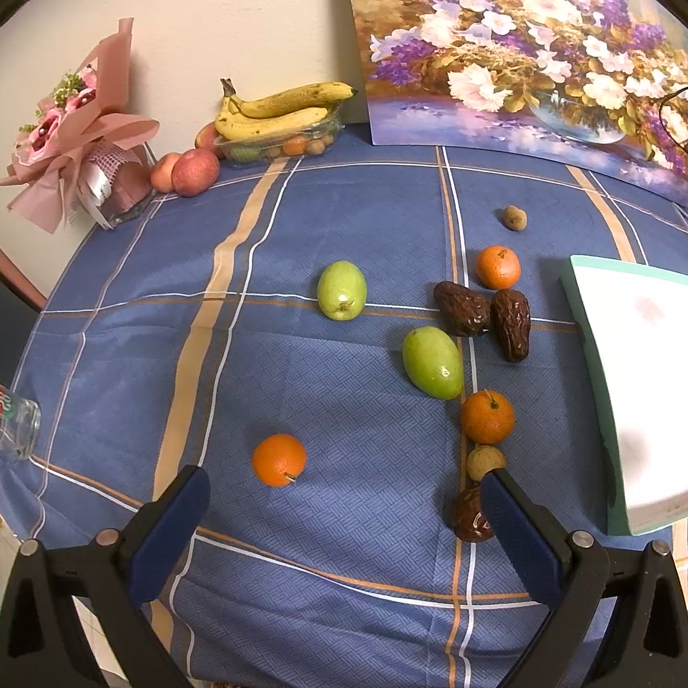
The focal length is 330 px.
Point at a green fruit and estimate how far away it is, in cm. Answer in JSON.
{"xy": [432, 356], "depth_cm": 19.9}
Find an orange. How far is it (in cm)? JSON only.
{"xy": [279, 457], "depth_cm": 18.9}
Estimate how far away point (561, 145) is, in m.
0.295
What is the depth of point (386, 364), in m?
0.234
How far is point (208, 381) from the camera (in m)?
0.252
